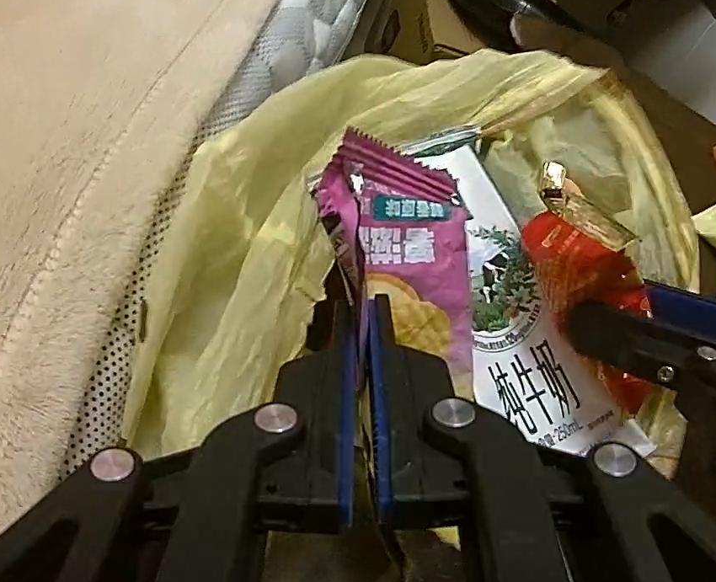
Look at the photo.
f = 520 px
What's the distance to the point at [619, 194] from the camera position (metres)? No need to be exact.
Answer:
0.22
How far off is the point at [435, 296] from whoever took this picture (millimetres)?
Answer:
139
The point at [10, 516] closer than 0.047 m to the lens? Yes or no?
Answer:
No.
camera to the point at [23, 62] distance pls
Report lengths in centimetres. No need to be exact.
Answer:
15
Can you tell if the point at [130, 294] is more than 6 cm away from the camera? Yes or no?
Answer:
Yes.
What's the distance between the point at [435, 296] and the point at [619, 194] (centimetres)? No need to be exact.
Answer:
14
